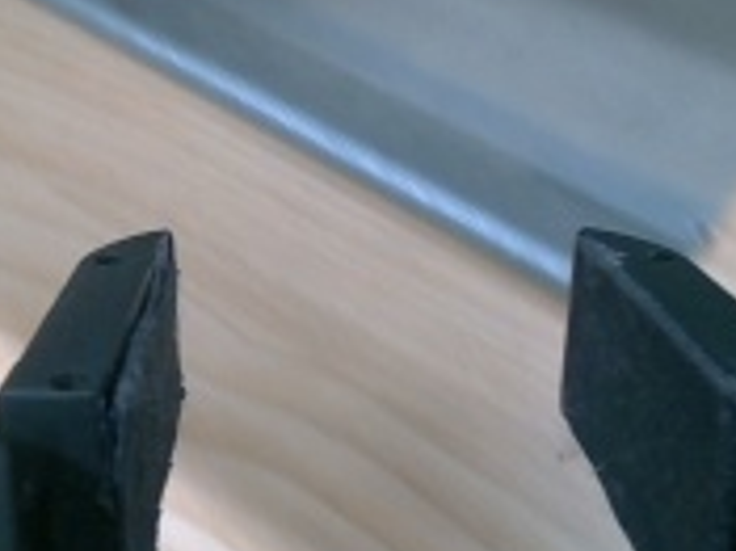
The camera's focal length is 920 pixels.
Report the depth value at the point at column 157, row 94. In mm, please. About 257 mm
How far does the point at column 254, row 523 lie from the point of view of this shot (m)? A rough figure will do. About 0.20 m
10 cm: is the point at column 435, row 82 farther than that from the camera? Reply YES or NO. YES
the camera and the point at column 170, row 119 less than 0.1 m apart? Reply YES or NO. NO
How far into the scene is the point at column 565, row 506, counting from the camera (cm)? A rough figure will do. About 20 cm
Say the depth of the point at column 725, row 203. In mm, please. About 232 mm
